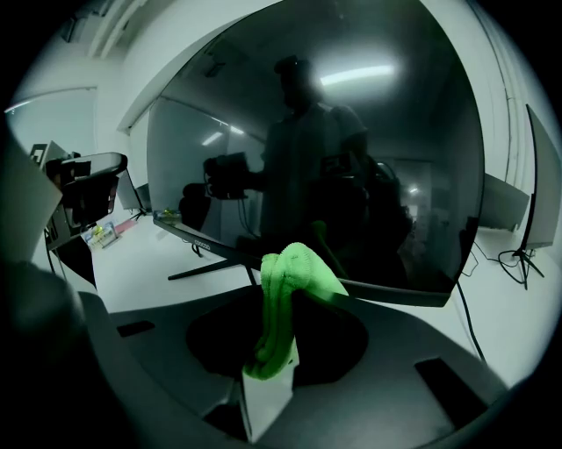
- So which is further, the cloth at 285,298 or the surface at 160,194? Reply in plain English.
- My answer is the surface at 160,194.
- Does the surface at 202,281 lie farther from the camera than the surface at 284,265? Write 1 for yes and 0 for no.
- 1
- I'd like to know which is nearer the camera: the surface at 304,270 or the surface at 220,274. Reply in plain English.
- The surface at 304,270 is in front.
- What is the depth value of the surface at 211,277? Reply in plain English.
- Estimated at 26.9 cm.
- Estimate depth: the surface at 223,286. Reply in plain English.
- Roughly 24.5 cm from the viewpoint.
